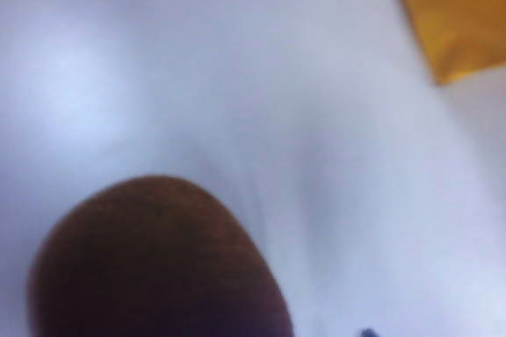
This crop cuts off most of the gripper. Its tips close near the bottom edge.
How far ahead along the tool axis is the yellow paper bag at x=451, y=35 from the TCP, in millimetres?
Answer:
90
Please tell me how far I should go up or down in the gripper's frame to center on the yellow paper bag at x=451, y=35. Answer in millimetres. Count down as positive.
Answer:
-53
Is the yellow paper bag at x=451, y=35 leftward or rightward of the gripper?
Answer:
right
